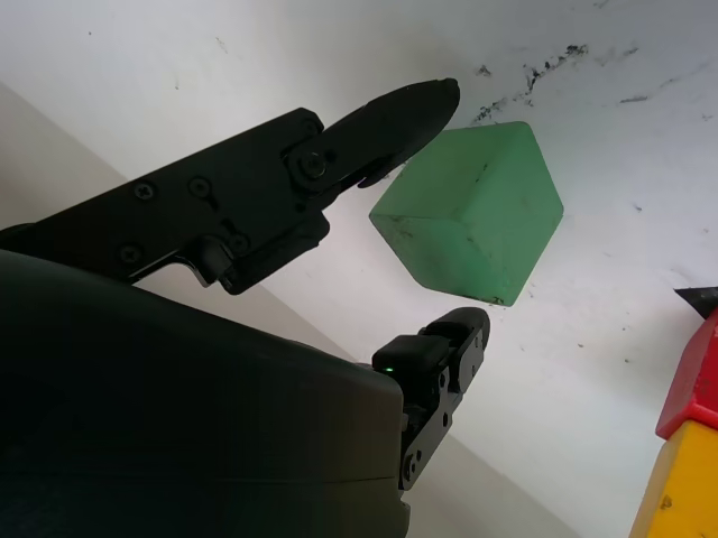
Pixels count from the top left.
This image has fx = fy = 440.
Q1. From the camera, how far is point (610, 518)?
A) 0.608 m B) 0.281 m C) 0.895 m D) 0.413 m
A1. A)

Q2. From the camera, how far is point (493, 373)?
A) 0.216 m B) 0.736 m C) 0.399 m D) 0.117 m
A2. C)

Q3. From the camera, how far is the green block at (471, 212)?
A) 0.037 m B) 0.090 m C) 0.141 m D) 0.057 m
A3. C)

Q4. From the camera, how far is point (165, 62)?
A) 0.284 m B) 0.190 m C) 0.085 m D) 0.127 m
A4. A)

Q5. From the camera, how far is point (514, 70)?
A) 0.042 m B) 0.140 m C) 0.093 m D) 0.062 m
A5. B)

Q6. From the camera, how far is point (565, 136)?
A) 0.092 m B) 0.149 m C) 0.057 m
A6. B)

